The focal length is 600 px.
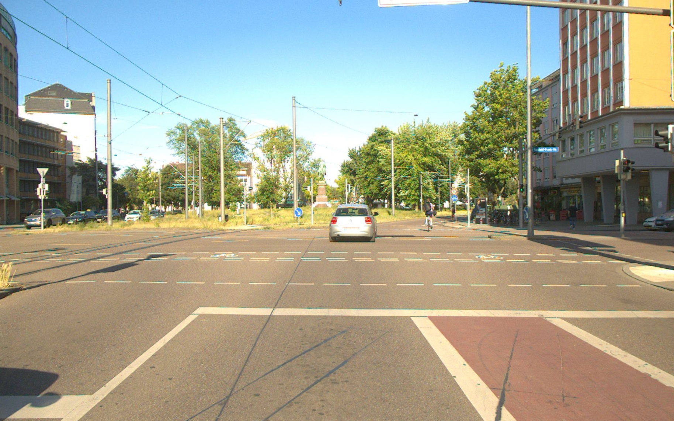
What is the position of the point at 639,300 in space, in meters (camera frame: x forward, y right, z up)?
(9.58, 4.91, -1.39)

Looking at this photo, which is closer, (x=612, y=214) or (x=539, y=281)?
(x=539, y=281)

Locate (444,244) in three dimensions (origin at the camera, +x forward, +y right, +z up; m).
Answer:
(20.89, 3.77, -1.15)

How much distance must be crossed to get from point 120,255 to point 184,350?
1247 centimetres

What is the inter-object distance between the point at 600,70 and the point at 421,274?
1627 inches

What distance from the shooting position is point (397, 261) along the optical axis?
50.4 ft

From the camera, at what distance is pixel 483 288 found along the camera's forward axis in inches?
429

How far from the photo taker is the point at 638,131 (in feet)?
142

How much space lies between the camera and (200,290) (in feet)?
33.7

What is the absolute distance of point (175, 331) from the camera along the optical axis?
7.13 meters

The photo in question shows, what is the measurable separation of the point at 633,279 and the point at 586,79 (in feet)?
140

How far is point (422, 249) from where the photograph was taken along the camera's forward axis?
1868 centimetres

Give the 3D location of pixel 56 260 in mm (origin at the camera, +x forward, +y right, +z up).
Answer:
(16095, -7500, -1278)

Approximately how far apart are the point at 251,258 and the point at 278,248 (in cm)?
349

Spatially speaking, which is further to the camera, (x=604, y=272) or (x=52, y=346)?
(x=604, y=272)

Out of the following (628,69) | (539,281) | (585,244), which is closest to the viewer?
(539,281)

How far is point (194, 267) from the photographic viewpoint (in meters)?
14.2

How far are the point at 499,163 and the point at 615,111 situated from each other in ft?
37.3

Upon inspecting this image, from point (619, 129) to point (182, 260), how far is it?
1489 inches

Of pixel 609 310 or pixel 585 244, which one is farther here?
pixel 585 244

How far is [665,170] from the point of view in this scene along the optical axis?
43.1m

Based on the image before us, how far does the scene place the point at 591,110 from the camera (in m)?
49.1

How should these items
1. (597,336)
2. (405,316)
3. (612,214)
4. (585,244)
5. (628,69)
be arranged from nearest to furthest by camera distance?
(597,336), (405,316), (585,244), (628,69), (612,214)
